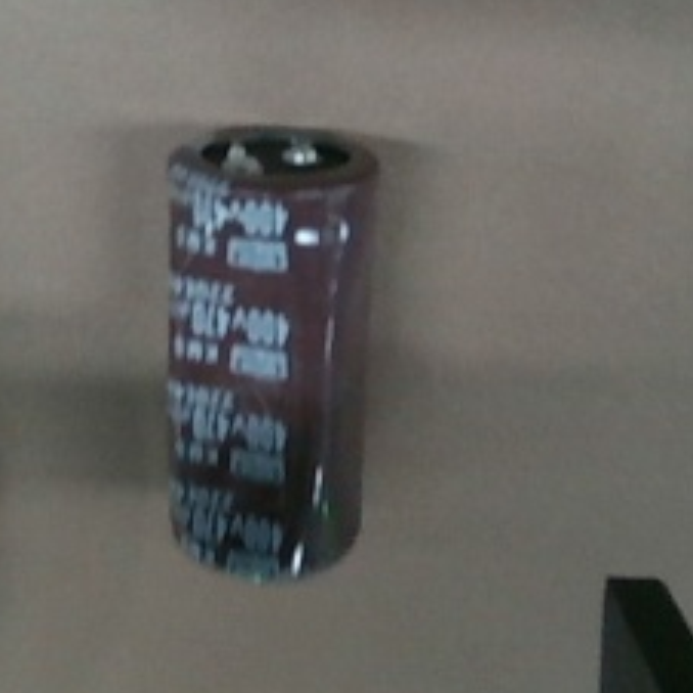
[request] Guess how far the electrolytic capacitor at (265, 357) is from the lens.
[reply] 6.5 in
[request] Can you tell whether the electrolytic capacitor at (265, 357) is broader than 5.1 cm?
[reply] No
